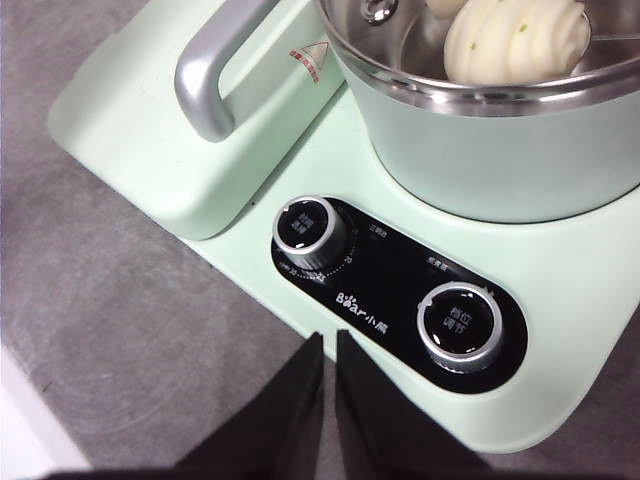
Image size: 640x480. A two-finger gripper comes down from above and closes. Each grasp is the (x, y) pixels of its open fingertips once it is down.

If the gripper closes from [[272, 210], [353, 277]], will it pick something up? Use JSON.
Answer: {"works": true}

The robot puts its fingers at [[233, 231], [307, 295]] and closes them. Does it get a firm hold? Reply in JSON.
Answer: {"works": false, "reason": "slips"}

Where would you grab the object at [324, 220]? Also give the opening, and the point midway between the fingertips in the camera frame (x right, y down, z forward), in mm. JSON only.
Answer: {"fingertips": [[291, 194], [340, 288]], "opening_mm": 63, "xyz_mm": [-7, 0, 230]}

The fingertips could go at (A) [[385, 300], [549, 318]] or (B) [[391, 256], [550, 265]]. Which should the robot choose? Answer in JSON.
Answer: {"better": "A", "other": "misses"}

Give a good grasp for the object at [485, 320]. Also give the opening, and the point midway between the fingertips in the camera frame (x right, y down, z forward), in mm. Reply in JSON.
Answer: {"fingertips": [[398, 338], [529, 325]], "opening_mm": 53, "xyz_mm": [56, 39, 190]}

